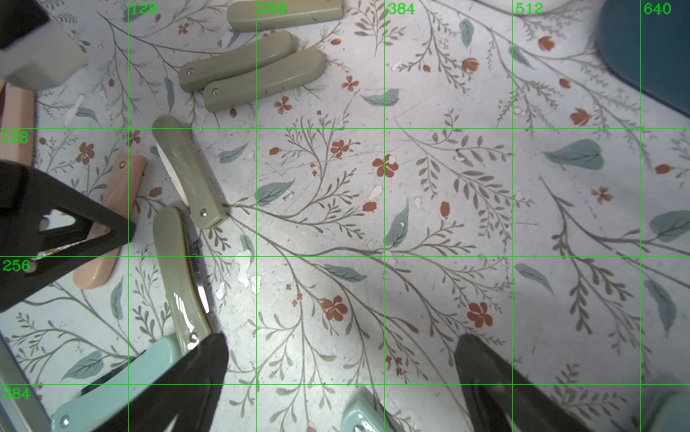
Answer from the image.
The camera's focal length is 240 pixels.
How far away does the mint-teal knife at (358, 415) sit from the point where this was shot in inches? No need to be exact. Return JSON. {"answer_in": 6}
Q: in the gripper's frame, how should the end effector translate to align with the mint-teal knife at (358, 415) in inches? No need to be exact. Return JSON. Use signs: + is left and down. {"left_in": 0, "down_in": 3}
